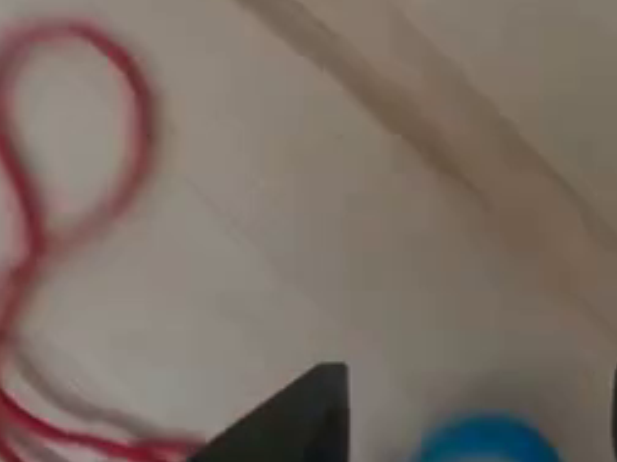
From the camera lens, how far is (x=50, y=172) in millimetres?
162

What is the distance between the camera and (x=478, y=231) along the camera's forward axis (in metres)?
0.14

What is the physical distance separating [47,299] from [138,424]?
0.03 m

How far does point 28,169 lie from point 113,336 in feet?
0.12

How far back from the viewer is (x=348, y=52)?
0.14 metres

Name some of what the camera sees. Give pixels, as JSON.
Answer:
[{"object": "blue band", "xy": [488, 433]}]

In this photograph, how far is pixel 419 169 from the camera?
0.14 meters

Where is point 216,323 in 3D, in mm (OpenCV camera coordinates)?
(-18, 18, 161)

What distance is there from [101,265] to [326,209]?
0.05 meters

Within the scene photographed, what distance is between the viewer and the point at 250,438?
0.261 ft

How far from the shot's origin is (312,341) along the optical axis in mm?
156

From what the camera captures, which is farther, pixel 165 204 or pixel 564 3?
pixel 165 204

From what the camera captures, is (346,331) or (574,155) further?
(346,331)

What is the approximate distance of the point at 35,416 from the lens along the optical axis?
0.591 ft

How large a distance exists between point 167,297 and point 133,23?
52 mm

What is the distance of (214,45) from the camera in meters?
0.15

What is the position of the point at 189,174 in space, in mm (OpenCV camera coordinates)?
(-22, -10, 154)
